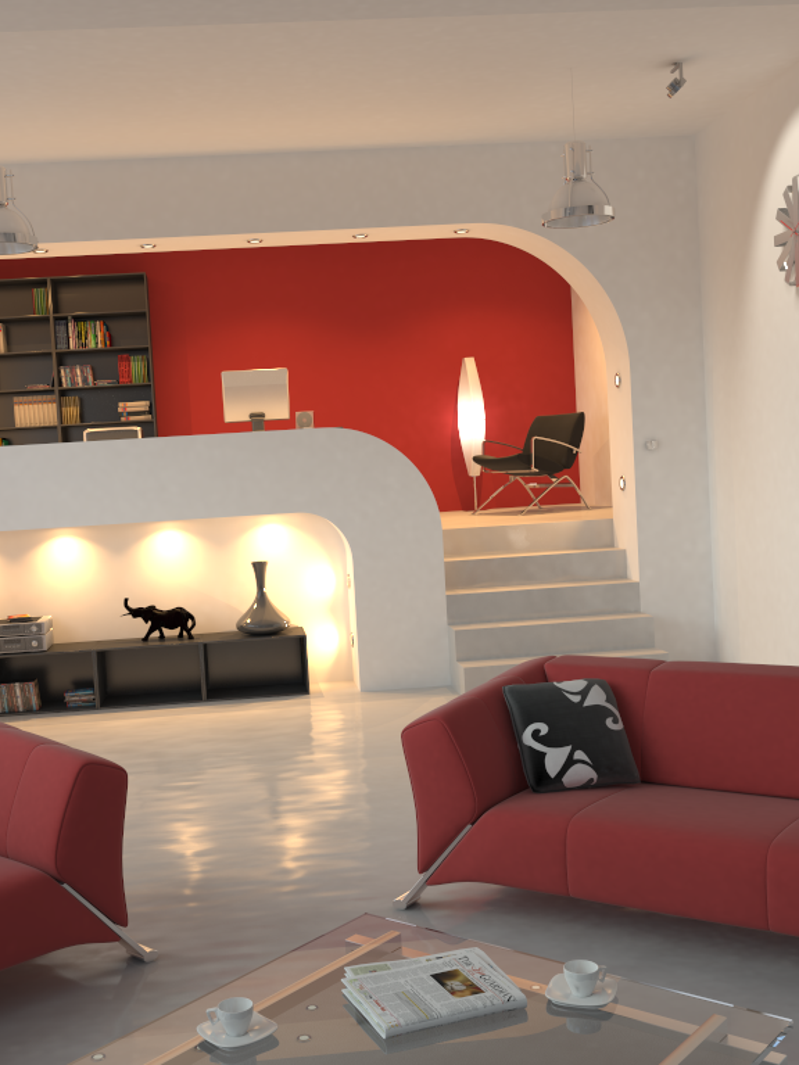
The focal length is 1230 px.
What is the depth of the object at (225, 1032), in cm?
267.8
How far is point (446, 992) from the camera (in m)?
2.796
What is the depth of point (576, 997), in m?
2.733
